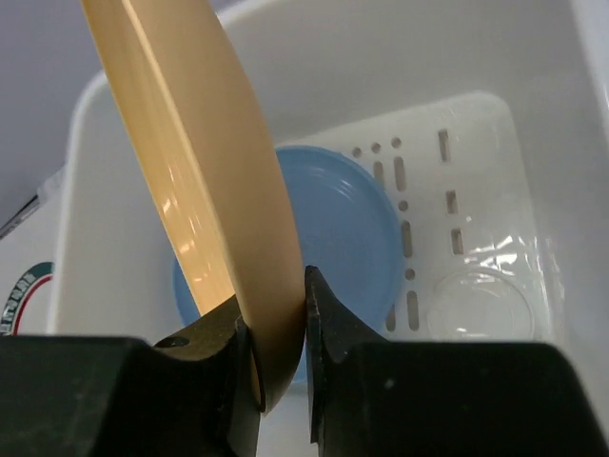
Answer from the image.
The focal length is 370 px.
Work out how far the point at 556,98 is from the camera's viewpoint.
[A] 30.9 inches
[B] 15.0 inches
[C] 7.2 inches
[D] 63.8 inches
[C]
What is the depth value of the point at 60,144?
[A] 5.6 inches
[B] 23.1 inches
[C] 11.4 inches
[B]
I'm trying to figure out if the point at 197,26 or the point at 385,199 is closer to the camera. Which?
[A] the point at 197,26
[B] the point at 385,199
[A]
